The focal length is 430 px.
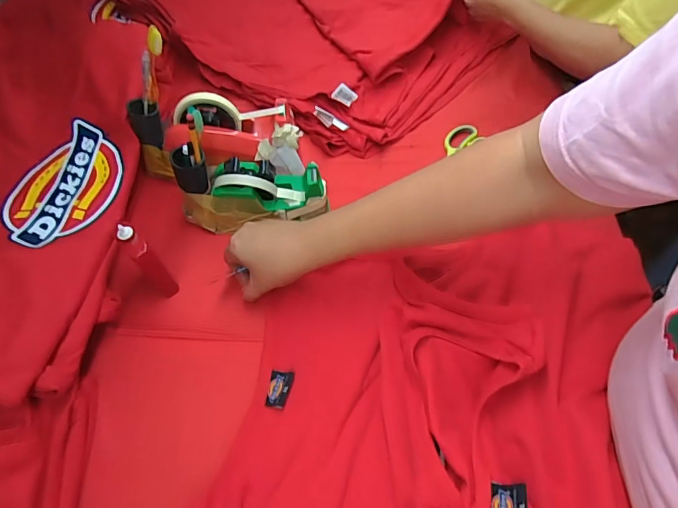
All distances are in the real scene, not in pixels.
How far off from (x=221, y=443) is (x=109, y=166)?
0.390m

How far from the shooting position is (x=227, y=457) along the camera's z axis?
0.442 metres

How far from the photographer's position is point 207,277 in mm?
564

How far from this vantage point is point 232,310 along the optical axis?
1.804ft

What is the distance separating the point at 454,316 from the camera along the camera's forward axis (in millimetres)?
476

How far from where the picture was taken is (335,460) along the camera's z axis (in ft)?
1.457

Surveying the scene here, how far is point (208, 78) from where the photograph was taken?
0.787 meters

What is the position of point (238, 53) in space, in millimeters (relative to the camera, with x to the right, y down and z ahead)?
(-185, -369, 794)

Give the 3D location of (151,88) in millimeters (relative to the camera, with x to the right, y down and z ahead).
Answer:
(-248, -219, 572)

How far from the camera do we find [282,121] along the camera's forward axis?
597 mm

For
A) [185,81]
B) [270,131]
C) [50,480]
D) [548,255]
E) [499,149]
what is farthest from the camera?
[185,81]

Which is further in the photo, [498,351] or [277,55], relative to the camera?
[277,55]

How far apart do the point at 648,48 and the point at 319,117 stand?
491mm

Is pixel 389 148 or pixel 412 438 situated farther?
pixel 389 148

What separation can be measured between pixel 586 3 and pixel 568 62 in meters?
0.084

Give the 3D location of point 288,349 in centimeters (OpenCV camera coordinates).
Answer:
(-5.9, 11.1, 50.2)

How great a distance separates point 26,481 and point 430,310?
0.408 metres

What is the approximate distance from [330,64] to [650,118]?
1.985 ft

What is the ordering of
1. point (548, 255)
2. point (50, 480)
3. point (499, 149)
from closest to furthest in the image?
point (499, 149), point (50, 480), point (548, 255)

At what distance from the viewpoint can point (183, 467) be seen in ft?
1.500

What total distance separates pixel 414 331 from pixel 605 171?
0.824 feet

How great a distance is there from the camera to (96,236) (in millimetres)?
509

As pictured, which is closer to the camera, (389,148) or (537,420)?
(537,420)
